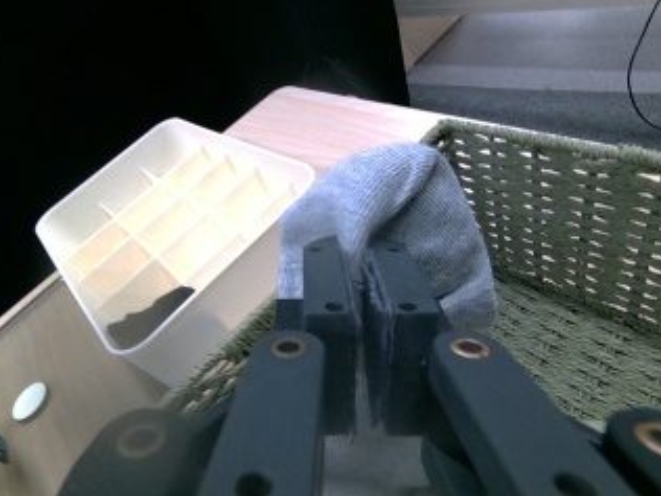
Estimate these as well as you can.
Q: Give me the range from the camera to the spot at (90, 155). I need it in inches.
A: About 48.8 in.
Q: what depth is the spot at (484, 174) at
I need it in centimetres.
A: About 26.8 cm from the camera.
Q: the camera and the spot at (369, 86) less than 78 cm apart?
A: No
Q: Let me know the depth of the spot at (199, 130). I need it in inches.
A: About 18.8 in.
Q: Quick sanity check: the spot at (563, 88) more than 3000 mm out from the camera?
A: No
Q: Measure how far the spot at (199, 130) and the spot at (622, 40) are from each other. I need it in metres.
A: About 1.560 m apart.
